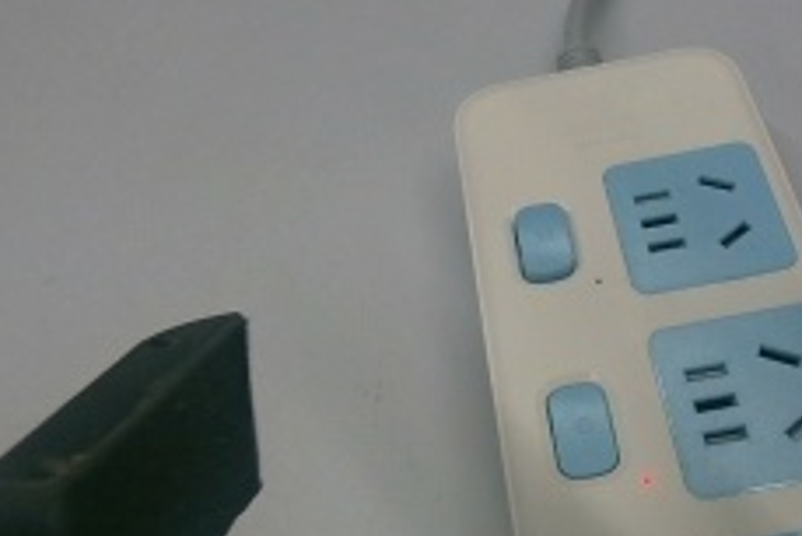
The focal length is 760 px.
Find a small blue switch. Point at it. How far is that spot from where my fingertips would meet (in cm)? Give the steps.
Where the fingertips would meet: at (563, 348), depth ≈ 11.2 cm
Small blue switch: at (544, 225), depth ≈ 16.3 cm
Forward = object depth − fingertip depth = 16.3 − 11.2 = 5.1 cm
Right of the fingertips ≈ 0.0 cm
Down from the fingertips ≈ -2.3 cm
Straight-line distance = √(forward² + right² + down²) = √(5.1² + 0.0² + (-2.3)²) = 5.6 cm
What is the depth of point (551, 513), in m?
0.14
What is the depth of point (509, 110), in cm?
18.4
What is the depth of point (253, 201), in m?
0.22
